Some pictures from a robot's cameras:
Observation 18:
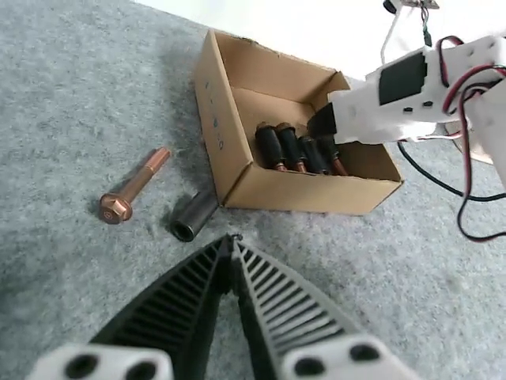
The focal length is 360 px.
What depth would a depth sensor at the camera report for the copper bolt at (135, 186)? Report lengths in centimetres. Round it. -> 23
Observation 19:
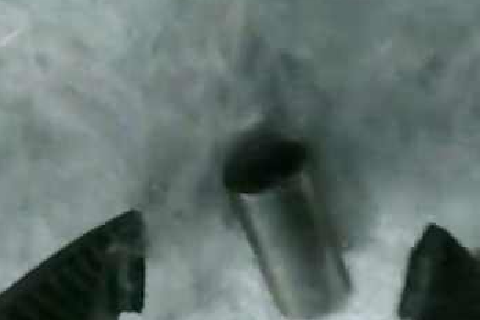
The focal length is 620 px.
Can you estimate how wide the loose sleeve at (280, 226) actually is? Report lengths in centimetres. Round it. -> 2
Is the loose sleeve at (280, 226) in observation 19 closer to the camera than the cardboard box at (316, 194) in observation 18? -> Yes.
